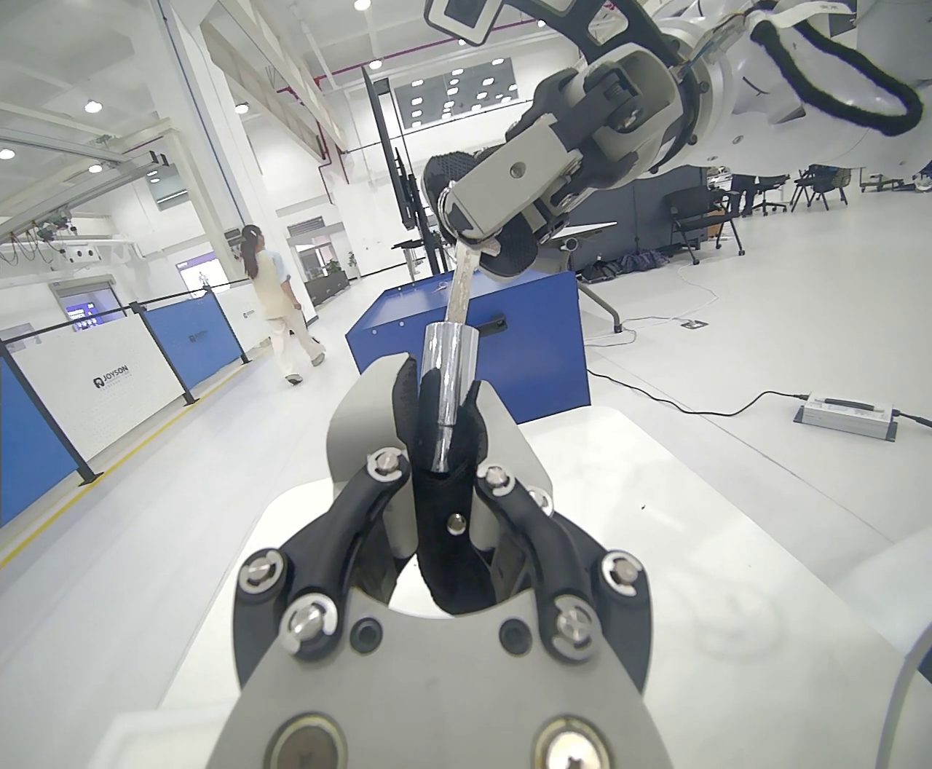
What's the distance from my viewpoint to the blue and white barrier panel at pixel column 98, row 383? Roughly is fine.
283 cm

